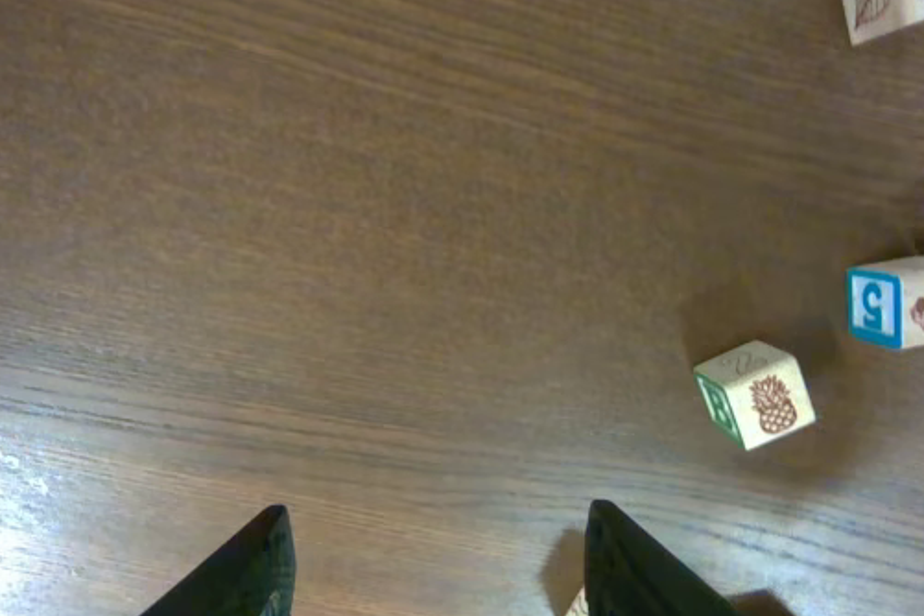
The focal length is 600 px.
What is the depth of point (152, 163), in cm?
24.0
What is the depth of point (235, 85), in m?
0.236
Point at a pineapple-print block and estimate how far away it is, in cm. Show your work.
Position in the image: (751, 384)
Opposite edges: (737, 350), (775, 440)
Apparent size = √((775 - 737)² + (440 - 350)²) = 98 px
Physical size ≈ 3.9 cm
Depth = focal length × physical size / apparent size = 600 × 3.9 / 98 = 23.9 cm
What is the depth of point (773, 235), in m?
0.256
